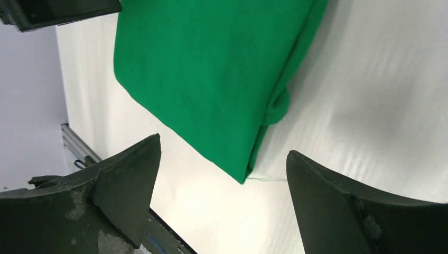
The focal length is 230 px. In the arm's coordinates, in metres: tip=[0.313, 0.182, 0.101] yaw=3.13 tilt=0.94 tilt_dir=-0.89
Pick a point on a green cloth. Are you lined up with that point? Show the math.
Green cloth: pixel (209, 55)
Going straight down, the gripper lands at: (284, 131)
Error right in the image: about -0.070 m
Error up in the image: about 0.069 m
Image right, in the arm's axes = (cos(yaw), sin(yaw)) = (cos(3.13), sin(3.13)) = (-1.000, 0.012)
Image up, in the arm's axes = (-sin(yaw), cos(yaw)) = (-0.012, -1.000)
Move = error right * image right + error up * image up = -0.070 * (-1.000, 0.012) + 0.069 * (-0.012, -1.000) = (0.069, -0.070) m
New position = tip + move = (0.313, 0.182) + (0.069, -0.070) = (0.382, 0.112) m
Distance to move = sqrt(0.069^2 + (-0.070)^2) = 0.098 m
Lined up (within 0.02 m)? 0.098 >= 0.02, so no
